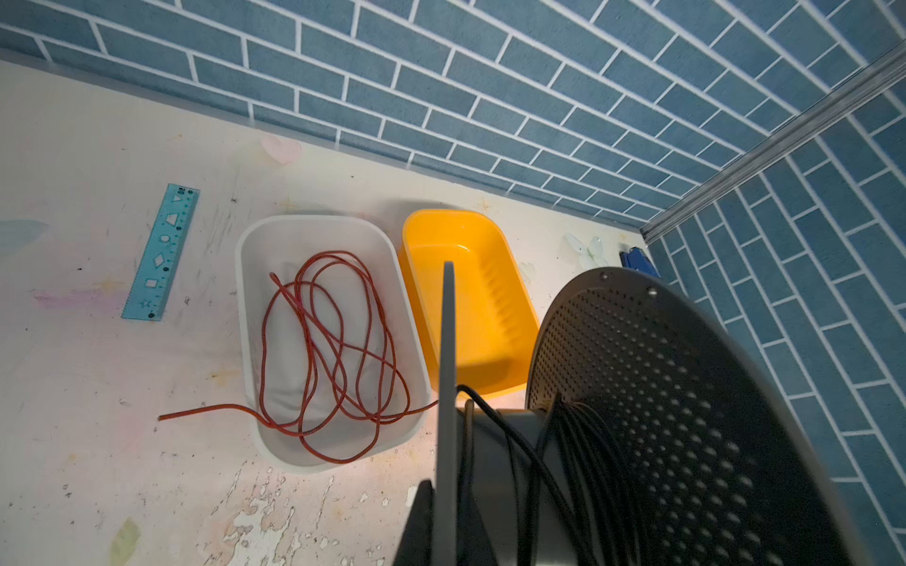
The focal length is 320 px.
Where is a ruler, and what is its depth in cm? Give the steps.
Pixel: (152, 284)
Edge pixels: (140, 319), (182, 186)
Apparent span = sqrt((182 - 140)**2 + (319 - 186)**2) = 139 px
Actual span ~ 15.6 cm
Depth = focal length * actual span / apparent span = 320 * 15.6 / 139 = 35.9 cm
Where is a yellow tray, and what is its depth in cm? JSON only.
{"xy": [457, 237], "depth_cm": 49.2}
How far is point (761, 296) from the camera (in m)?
0.617
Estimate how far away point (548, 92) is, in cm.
48.6
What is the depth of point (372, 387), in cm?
36.9
